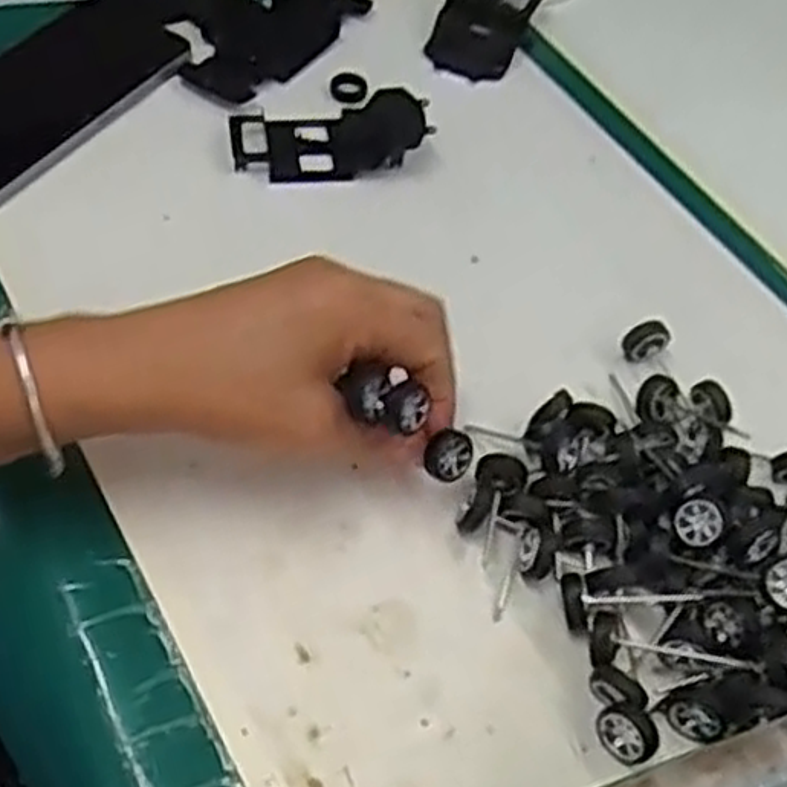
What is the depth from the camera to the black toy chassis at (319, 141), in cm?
54.6
